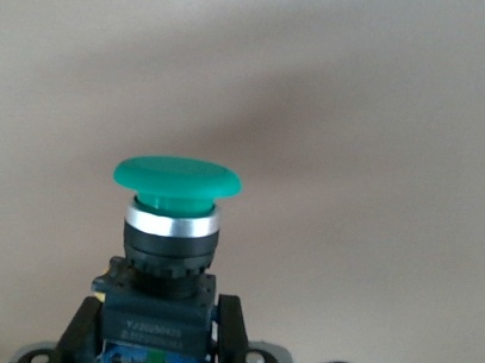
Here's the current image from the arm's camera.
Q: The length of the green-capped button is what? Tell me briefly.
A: The length of the green-capped button is about 0.038 m.
